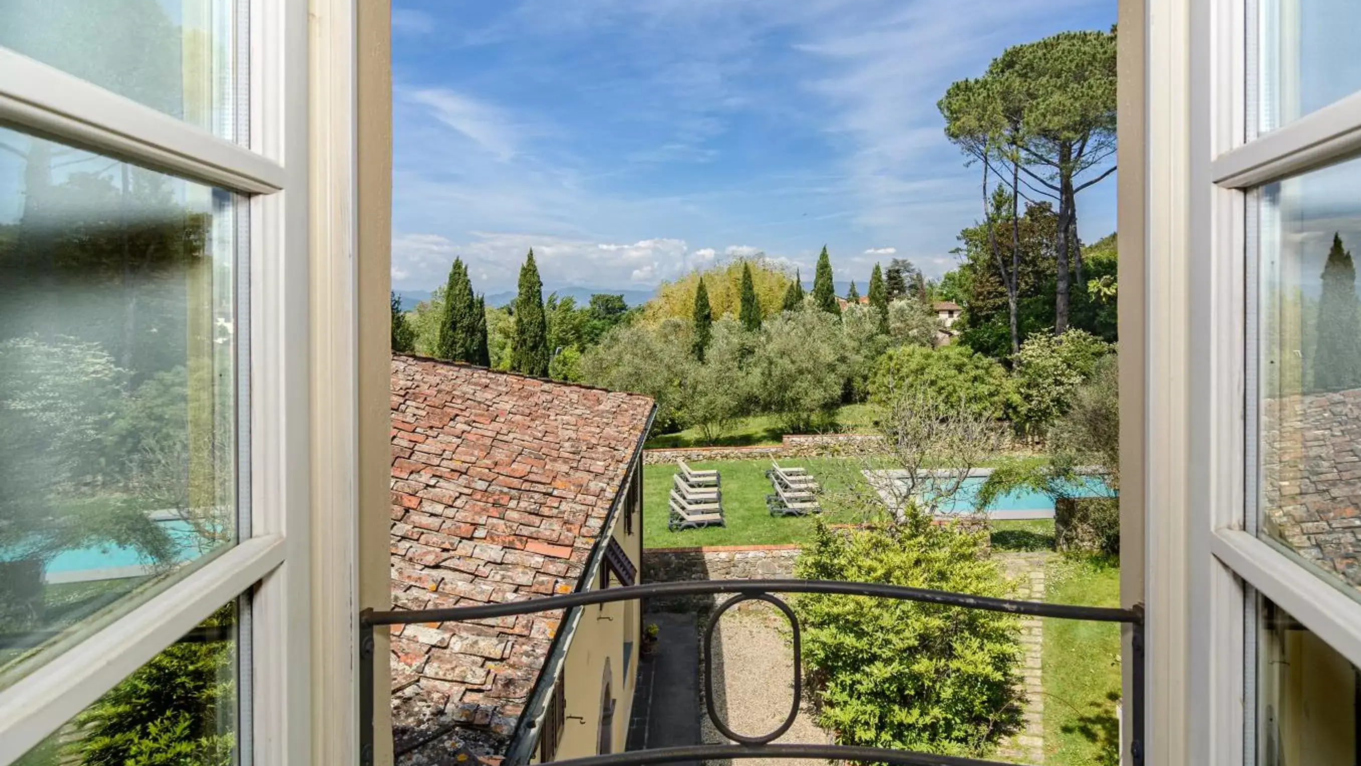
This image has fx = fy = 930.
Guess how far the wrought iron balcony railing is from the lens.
1.402 meters
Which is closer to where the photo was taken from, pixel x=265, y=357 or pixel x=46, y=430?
Pixel x=46, y=430
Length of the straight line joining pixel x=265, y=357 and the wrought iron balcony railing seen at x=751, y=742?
0.878 meters
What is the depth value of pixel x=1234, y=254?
1.096 meters
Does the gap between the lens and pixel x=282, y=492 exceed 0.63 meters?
Yes
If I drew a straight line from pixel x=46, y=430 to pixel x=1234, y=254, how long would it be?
1.312 meters
